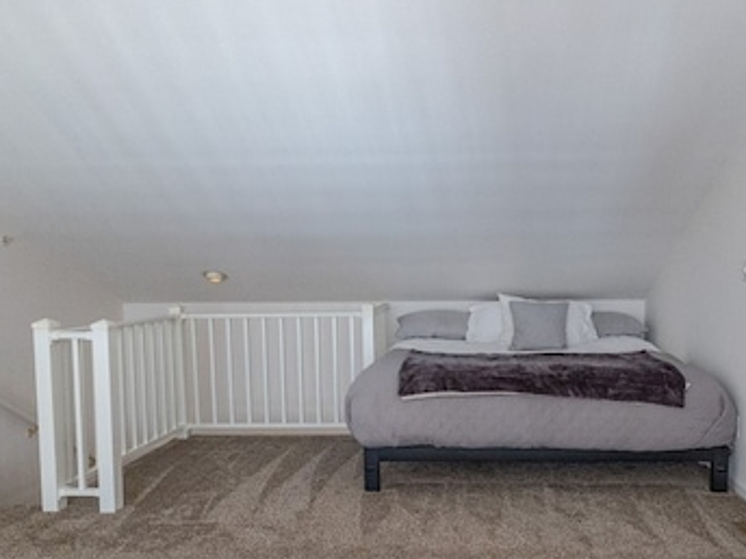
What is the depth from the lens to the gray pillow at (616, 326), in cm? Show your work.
Edge pixels: (593, 323), (645, 325)
True span parallel to the image plane ≈ 33.8 cm
Apparent span = √((645 − 593)² + (325 − 323)²) = 52 px
Focal length ≈ 660 px
Distance = focal length × true span ÷ apparent span = 660 × 33.8 ÷ 52 = 429.0 cm
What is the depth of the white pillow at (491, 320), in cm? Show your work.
Edge pixels: (465, 330), (513, 331)
True span parallel to the image plane ≈ 30.4 cm
Apparent span = √((513 − 465)² + (331 − 330)²) = 48 px
Distance = focal length × true span ÷ apparent span = 660 × 30.4 ÷ 48 = 418.0 cm
